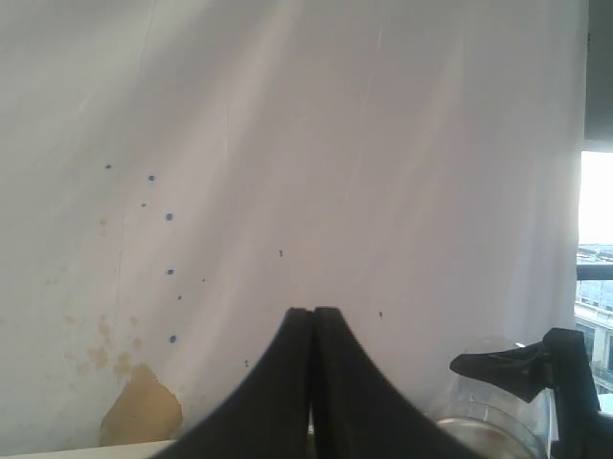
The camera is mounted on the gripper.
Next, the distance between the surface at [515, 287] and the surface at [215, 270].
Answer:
about 57.0 cm
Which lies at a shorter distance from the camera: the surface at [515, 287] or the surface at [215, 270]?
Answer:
the surface at [215, 270]
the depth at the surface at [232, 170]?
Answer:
about 73.7 cm
